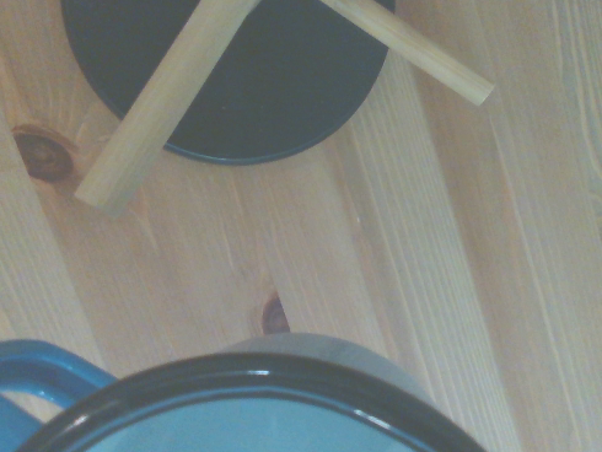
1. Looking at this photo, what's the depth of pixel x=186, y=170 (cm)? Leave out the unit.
37
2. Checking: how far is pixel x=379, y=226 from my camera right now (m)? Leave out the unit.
0.40
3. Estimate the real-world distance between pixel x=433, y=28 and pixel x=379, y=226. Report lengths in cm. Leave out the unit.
11
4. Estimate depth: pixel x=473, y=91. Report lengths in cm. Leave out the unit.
25
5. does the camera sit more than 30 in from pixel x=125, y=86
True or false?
false
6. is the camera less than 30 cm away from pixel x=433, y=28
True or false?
false
